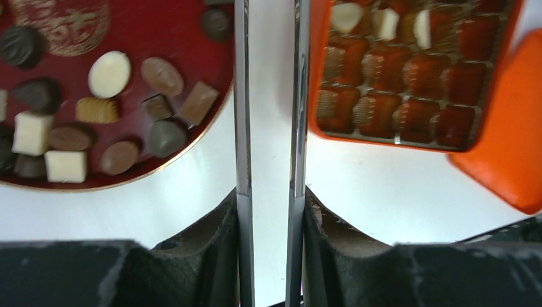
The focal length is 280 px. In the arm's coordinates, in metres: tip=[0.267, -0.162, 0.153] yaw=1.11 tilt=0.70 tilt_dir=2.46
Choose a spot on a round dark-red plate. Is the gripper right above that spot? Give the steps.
Round dark-red plate: at (192, 38)
Where the gripper would land: (247, 145)
Error right in the picture ≈ -0.049 m
Error up in the picture ≈ 0.101 m
Picture right, in the arm's axes = (cos(yaw), sin(yaw)) = (cos(1.11), sin(1.11)) = (0.445, 0.896)
Picture up, in the arm's axes = (-sin(yaw), cos(yaw)) = (-0.896, 0.445)
Move = error right × picture right + error up × picture up = -0.049 × (0.445, 0.896) + 0.101 × (-0.896, 0.445) = (-0.112, 0.001) m
Goal = tip + move = (0.267, -0.162) + (-0.112, 0.001) = (0.155, -0.161) m
Length of the move = √((-0.112)² + 0.001²) = 0.112 m
Lined up (within 0.02 m)? 0.112 ≥ 0.02, so no
